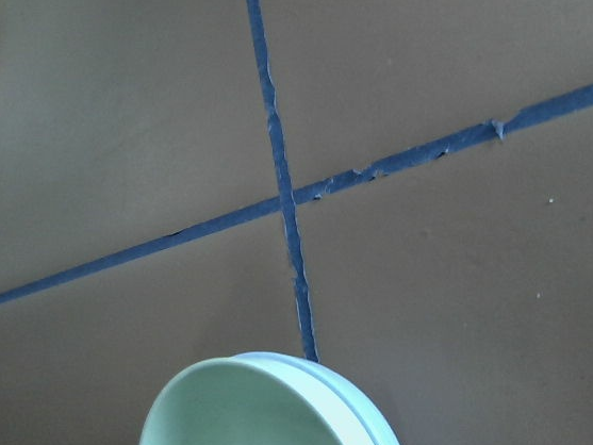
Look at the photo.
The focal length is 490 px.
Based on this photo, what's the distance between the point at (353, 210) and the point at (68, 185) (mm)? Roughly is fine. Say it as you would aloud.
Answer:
Two hundred seventy-three millimetres.
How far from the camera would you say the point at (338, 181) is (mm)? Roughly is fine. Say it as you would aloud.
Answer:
Two hundred eighty-nine millimetres.
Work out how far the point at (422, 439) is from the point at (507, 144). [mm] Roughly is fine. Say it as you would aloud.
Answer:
One hundred fifty-three millimetres.
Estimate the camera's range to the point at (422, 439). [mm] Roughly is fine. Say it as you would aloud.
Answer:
Two hundred forty-six millimetres.
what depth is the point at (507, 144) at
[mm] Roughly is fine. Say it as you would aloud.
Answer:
Two hundred forty-one millimetres.
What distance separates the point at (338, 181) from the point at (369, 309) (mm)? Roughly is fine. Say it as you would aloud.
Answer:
Seventy-six millimetres.
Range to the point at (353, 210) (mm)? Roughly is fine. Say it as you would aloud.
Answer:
Two hundred eighty-one millimetres.
